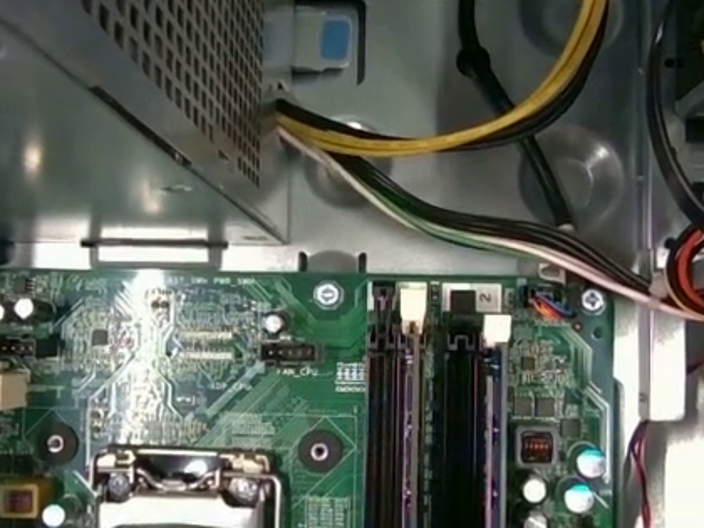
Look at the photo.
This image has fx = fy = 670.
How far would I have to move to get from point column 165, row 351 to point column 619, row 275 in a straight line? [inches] Around 4.9 in
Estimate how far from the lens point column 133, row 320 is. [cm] Around 18.9 cm
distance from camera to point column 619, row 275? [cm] Around 17.0 cm
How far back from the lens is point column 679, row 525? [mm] Around 184 mm
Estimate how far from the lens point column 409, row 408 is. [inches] Around 6.6 in
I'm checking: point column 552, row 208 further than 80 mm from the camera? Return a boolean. True
